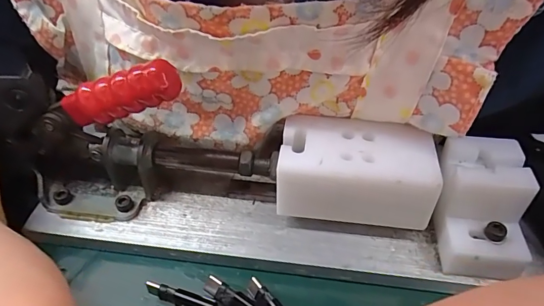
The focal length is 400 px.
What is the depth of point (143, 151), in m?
0.182
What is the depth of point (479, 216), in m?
0.168
